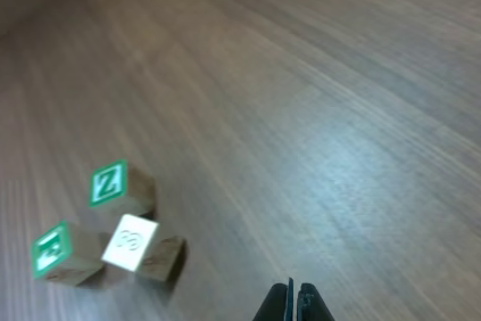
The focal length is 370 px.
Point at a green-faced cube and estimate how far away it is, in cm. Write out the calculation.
Location: (122, 190)
Opposite edges: (120, 214), (124, 161)
Span in the image = √((124 − 120)² + (214 − 161)²) = 53 px
Physical span ≈ 3.7 cm
Distance from the camera = focal length × physical span / span in the image = 370 × 3.7 / 53 = 25.8 cm
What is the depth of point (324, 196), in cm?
22.4
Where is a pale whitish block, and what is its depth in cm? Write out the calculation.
Location: (142, 249)
Opposite edges: (114, 235), (175, 259)
Span in the image = √((175 − 114)² + (259 − 235)²) = 66 px
Physical span ≈ 4.0 cm
Distance from the camera = focal length × physical span / span in the image = 370 × 4.0 / 66 = 22.4 cm
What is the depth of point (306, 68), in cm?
27.6
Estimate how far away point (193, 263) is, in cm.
23.4
